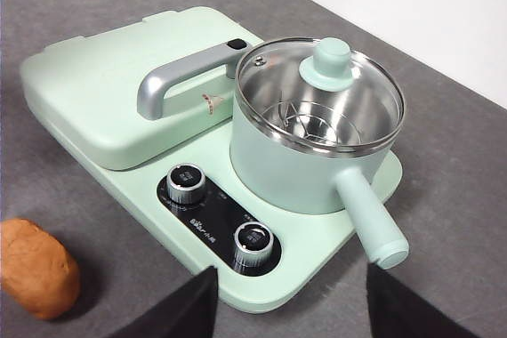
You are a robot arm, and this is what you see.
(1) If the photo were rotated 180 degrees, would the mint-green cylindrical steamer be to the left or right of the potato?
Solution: left
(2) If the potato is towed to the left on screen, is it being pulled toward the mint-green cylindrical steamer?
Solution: no
